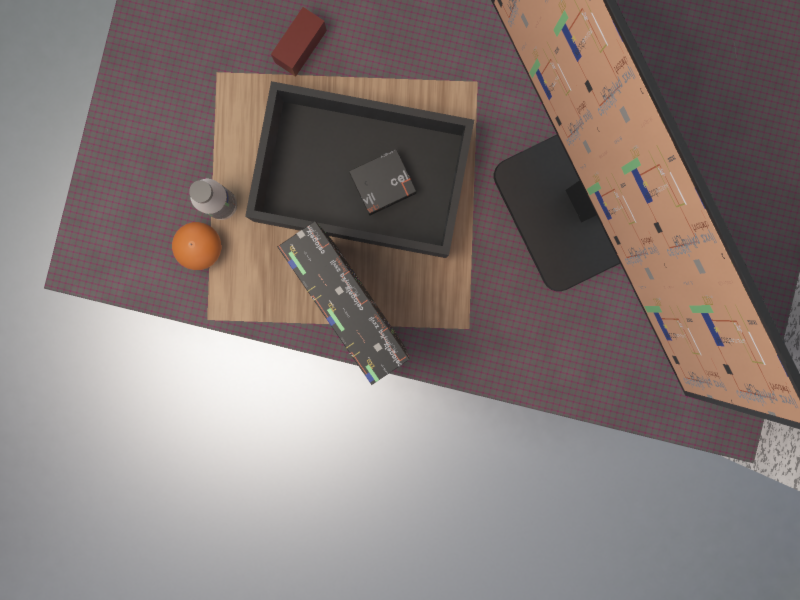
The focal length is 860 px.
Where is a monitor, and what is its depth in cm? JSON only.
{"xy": [636, 207], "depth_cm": 99.6}
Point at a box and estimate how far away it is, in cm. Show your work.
Location: (344, 302)
Edges: (298, 233), (391, 370)
Size in the image = √((391 - 298)² + (370 - 233)²) = 166 px
Actual size ≈ 19.8 cm
Depth = focal length · actual size / size in the image = 860 · 19.8 / 166 = 102.6 cm
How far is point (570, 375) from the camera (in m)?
1.316
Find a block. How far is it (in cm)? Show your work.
Location: (299, 41)
Edges: (282, 67), (315, 16)
Size in the image = √((315 - 282)² + (67 - 16)²) = 61 px
Actual size ≈ 9.1 cm
Depth = focal length · actual size / size in the image = 860 · 9.1 / 61 = 128.3 cm
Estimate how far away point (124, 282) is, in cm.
131.3
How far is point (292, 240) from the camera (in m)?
1.024
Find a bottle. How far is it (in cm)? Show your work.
Location: (213, 199)
Edges: (205, 213), (219, 184)
Size in the image = √((219 - 205)² + (213 - 184)²) = 32 px
Actual size ≈ 4.5 cm
Depth = focal length · actual size / size in the image = 860 · 4.5 / 32 = 120.9 cm
